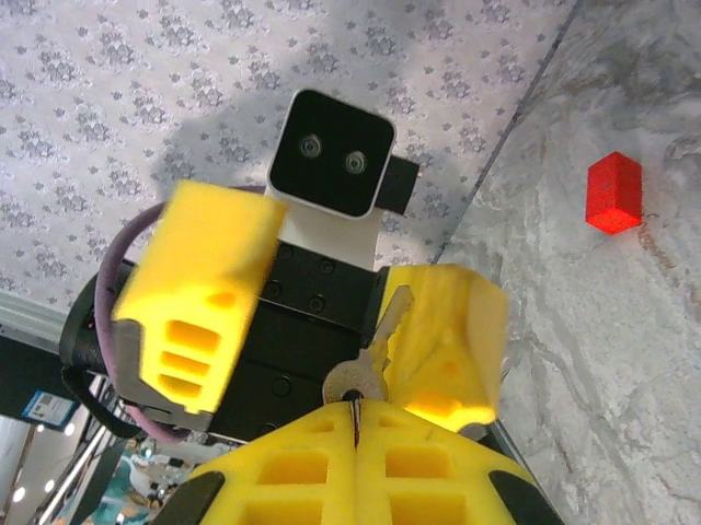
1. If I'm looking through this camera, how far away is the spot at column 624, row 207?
33.6cm
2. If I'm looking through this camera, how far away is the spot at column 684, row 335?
27.3cm
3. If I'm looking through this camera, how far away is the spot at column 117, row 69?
59.6cm
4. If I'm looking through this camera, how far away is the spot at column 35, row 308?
69.2cm
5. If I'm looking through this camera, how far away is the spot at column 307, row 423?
8.0cm
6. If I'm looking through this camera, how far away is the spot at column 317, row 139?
16.6cm
